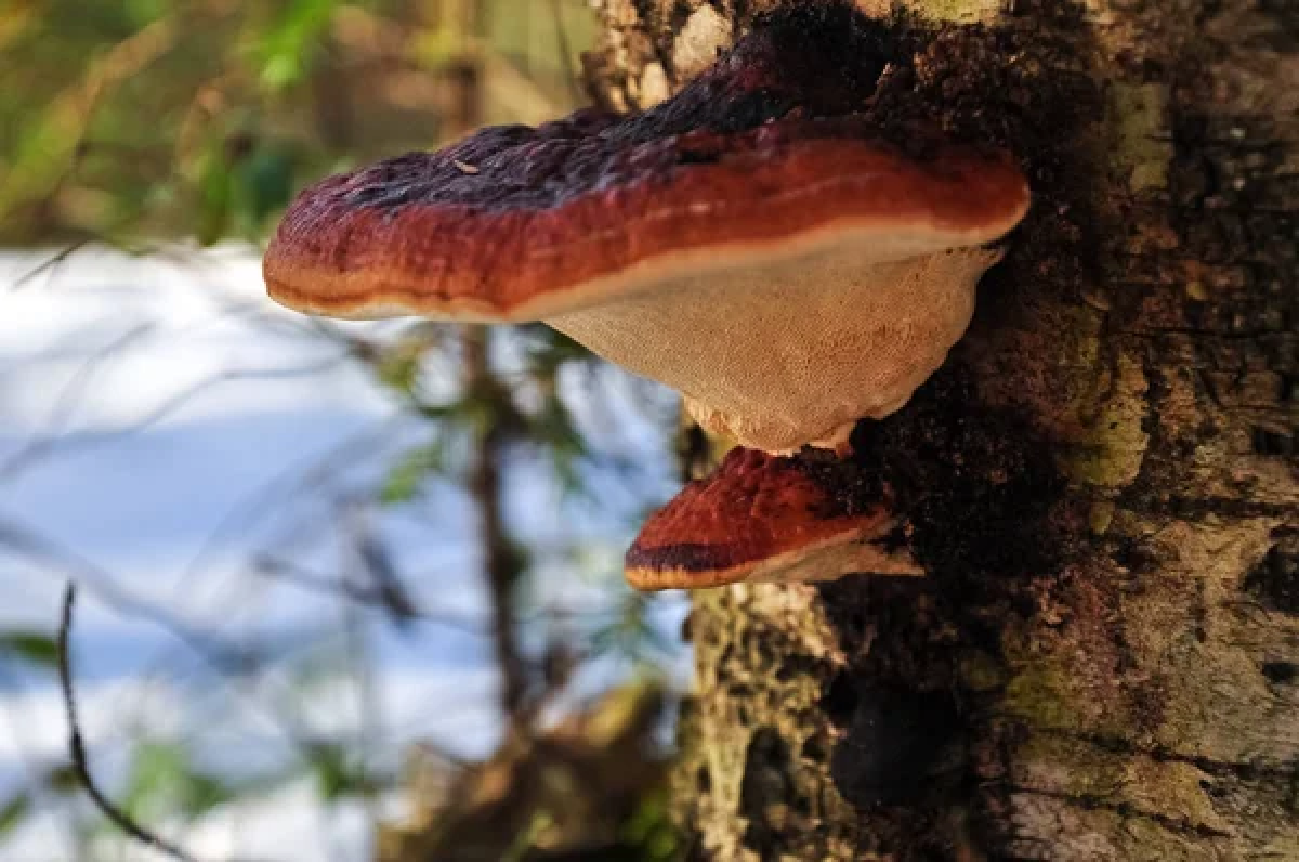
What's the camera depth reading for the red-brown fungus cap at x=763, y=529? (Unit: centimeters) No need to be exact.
41 cm
